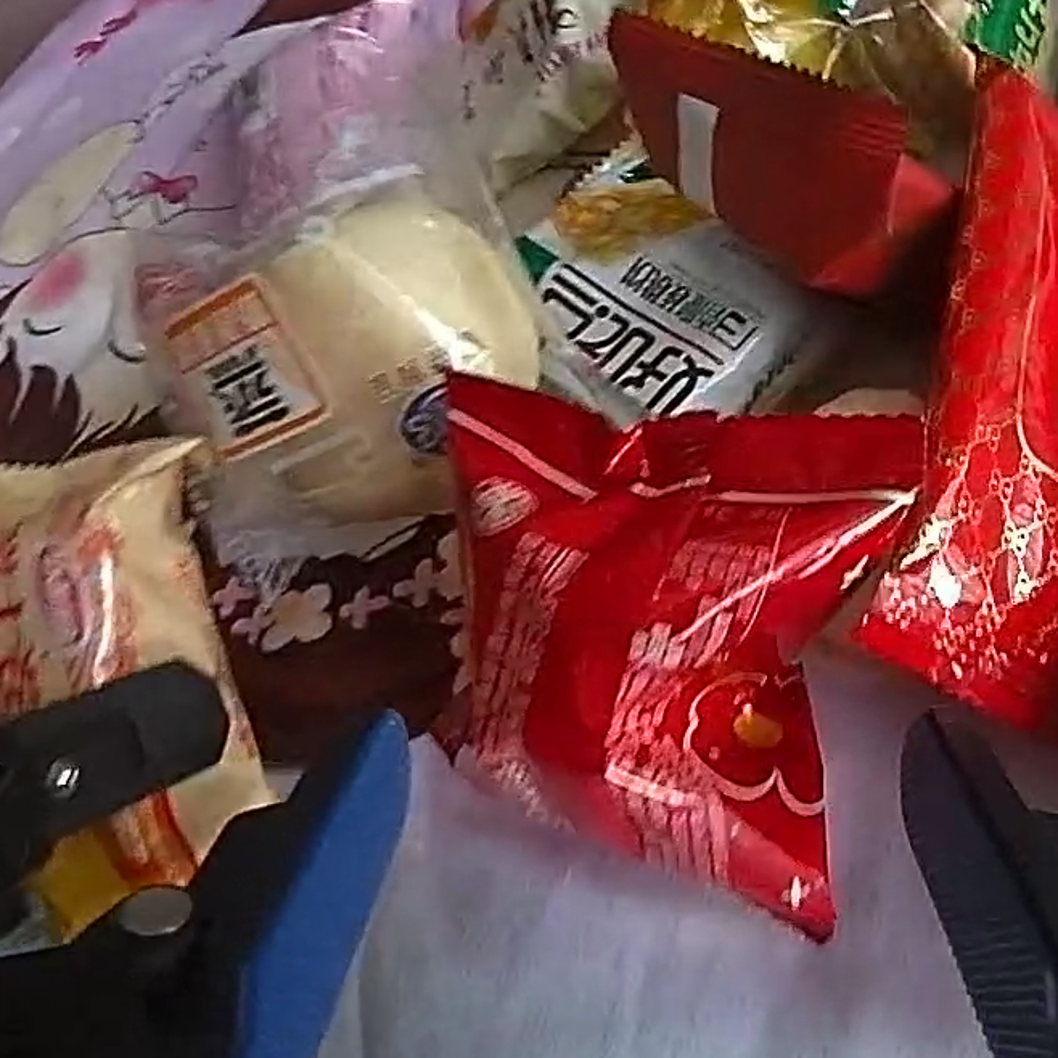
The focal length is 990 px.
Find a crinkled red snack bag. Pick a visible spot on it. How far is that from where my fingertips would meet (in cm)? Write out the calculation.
Where the fingertips would meet: pixel (654, 730), depth ≈ 12.9 cm
Crinkled red snack bag: pixel (676, 626), depth ≈ 11.5 cm
Forward = object depth - fingertip depth = 11.5 - 12.9 = -1.4 cm
Right of the fingertips ≈ 0.2 cm
Down from the fingertips ≈ -1.7 cm
Straight-line distance = sqrt(forward^2 + right^2 + down^2) = sqrt((-1.4)^2 + 0.2^2 + (-1.7)^2) = 2.2 cm
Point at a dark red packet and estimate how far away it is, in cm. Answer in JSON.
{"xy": [772, 145], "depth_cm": 14.2}
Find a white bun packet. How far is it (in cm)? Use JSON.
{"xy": [323, 352], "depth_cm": 14.6}
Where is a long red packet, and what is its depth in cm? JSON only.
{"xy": [1029, 431], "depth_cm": 13.6}
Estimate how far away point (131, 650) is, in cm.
14.2
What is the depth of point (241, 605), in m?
0.199
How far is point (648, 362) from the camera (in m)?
0.174
